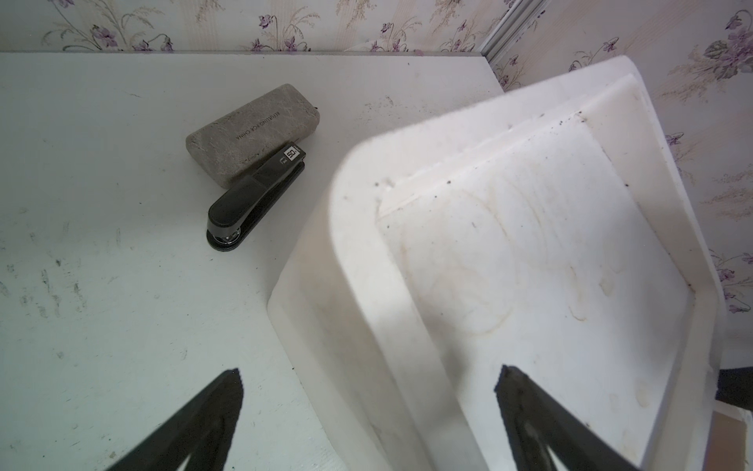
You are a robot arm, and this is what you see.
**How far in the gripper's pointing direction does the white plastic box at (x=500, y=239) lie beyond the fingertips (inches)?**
I'd say 2.3 inches.

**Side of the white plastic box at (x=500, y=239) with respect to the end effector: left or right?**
Right for the white plastic box at (x=500, y=239).

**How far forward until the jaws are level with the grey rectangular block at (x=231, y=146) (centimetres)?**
Approximately 25.8 centimetres.

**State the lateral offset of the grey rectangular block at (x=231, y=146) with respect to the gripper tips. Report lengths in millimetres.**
About 165 millimetres to the left, I think.

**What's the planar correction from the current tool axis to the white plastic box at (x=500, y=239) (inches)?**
The gripper should go 2.6 inches to the right and 0.9 inches up.

